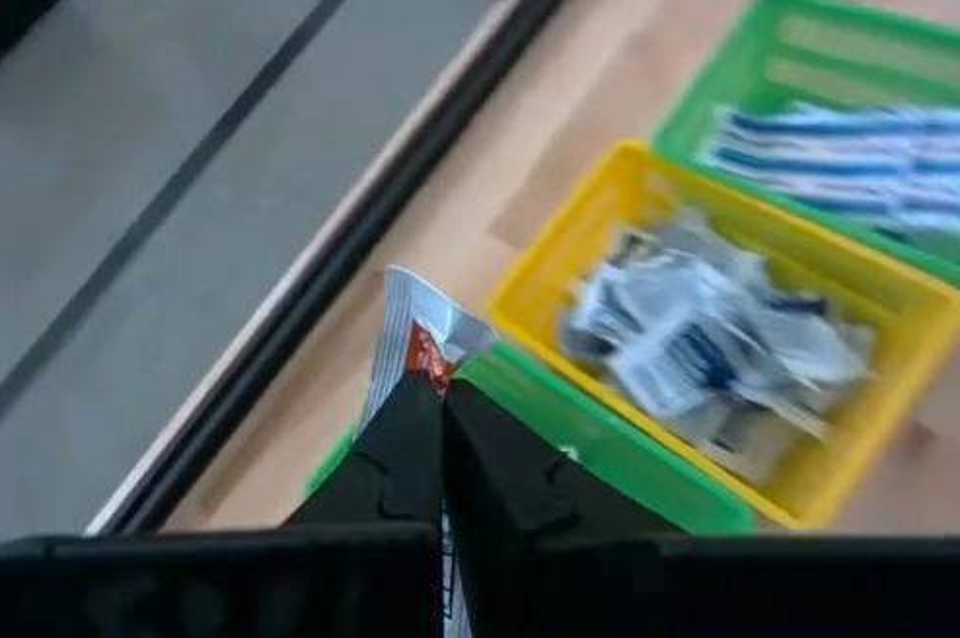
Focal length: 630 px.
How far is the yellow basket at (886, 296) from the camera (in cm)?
27.1
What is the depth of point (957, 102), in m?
0.290
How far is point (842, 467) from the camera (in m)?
0.228
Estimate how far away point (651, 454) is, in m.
0.248
